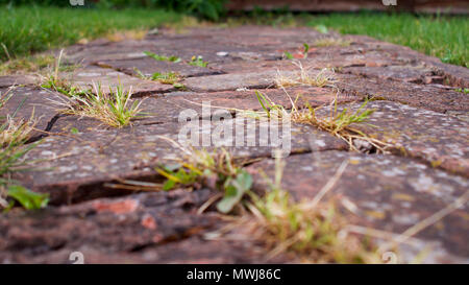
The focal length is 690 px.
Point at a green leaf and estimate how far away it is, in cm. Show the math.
Position in the image: (27, 197)
Endpoints: (8, 190), (46, 204)
Size in the image = √((46 − 8)² + (204 − 190)²) = 40 px
Real size ≈ 2.5 cm
Depth = focal length × real size ÷ size in the image = 690 × 2.5 ÷ 40 = 43.1 cm
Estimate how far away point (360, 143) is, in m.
0.525
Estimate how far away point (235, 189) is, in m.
0.431
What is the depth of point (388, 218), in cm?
39.8
